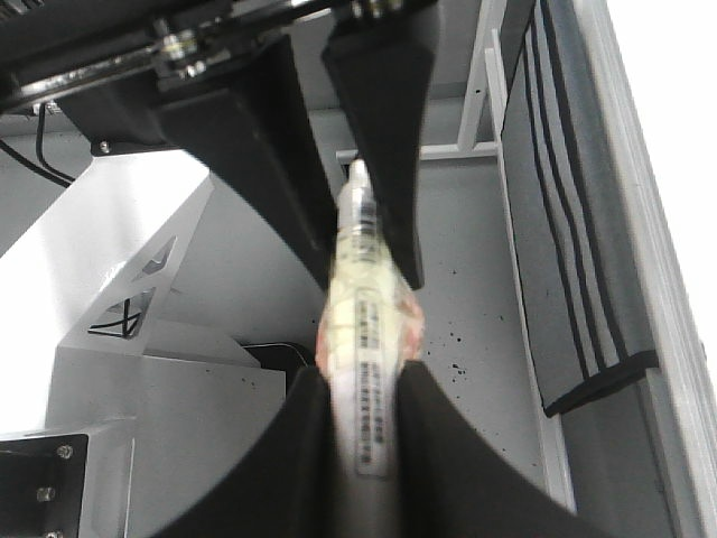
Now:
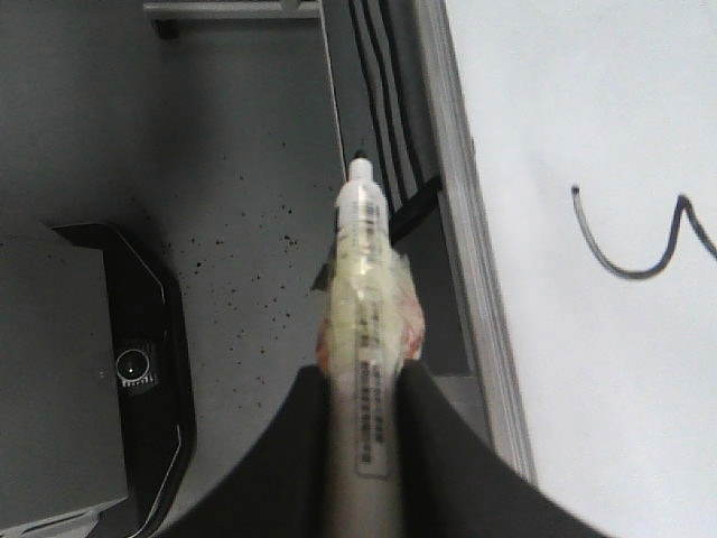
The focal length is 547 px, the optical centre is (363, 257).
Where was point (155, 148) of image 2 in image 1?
hidden
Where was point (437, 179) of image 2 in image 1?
[645, 356]
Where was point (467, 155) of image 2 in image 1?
[696, 357]
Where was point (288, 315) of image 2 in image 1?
hidden
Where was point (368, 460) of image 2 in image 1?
moved
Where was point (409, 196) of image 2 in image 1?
[608, 366]
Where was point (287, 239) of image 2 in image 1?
[455, 368]
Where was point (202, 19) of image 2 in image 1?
hidden
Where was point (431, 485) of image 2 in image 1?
on the gripper
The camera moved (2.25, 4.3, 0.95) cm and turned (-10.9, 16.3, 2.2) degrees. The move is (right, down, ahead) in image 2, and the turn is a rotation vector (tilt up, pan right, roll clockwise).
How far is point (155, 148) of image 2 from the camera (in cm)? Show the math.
In image 1: hidden, so can't triangulate
Depth by eye ≈ 110.5 cm
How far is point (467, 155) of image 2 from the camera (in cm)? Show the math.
In image 1: (696, 357)
Lens distortion: small
With the camera's turn undone = (696, 357) rotated by (10.9, -16.3, -2.2) degrees = (508, 237)
Shift in y = 237 − 155 = 82 px
Pixels from centre = 237 − 257 = -20 px
Depth = (focal length × move down − pixels from centre × move ahead) ÷ shift = (547 × 4.3 − (-20) × 0.95) ÷ 82 = (2352.1 − (-19)) ÷ 82 = 2371.1 ÷ 82 = 28.9 cm
